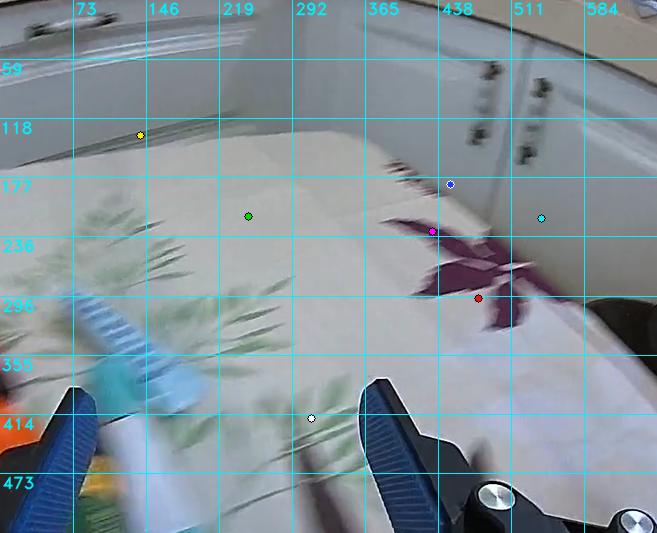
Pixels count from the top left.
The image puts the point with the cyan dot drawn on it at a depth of 668 millimeters.
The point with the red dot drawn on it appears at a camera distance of 299 millimeters.
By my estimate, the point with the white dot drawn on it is 211 millimeters from the camera.
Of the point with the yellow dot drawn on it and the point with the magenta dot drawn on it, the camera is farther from the point with the yellow dot drawn on it.
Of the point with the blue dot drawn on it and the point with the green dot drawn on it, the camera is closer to the point with the green dot drawn on it.
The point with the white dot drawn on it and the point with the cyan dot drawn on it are 562 millimeters apart.
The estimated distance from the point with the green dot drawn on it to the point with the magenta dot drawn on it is 127 millimeters.
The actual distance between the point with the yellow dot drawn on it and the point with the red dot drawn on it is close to 571 millimeters.
